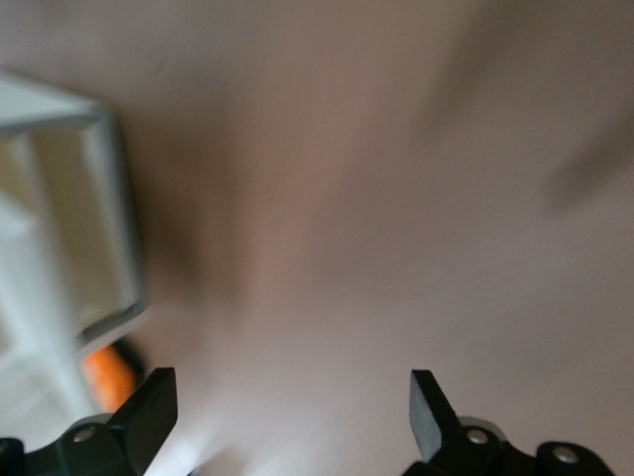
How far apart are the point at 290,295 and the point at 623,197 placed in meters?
0.24

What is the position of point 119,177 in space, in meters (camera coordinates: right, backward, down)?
(-0.231, -0.461, -0.070)

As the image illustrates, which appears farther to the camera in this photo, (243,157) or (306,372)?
(306,372)

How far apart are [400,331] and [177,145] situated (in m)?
0.26

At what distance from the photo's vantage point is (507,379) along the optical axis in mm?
244

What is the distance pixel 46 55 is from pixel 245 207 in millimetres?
350

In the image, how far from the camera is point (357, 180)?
26.3 cm

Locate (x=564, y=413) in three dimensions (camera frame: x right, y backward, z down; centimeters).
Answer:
(14.5, -22.9, 10.3)

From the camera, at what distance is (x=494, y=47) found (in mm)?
190

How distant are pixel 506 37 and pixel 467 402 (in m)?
0.22

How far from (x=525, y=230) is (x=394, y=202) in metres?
0.08

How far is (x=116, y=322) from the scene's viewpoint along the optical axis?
0.53 metres

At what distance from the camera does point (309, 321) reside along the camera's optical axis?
341 mm

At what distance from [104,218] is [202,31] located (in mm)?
278

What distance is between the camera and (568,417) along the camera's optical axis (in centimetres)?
22.8

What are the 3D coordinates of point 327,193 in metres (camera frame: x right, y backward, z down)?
(0.008, -0.282, -0.031)

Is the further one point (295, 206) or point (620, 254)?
point (295, 206)

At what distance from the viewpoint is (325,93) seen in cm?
25.6

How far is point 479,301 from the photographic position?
0.24m

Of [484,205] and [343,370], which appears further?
[343,370]

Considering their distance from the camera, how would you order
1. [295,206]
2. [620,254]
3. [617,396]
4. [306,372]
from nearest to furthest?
[620,254] < [617,396] < [295,206] < [306,372]

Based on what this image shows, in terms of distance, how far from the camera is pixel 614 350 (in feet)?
0.66

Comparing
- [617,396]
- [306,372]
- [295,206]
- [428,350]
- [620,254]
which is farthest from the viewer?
[306,372]
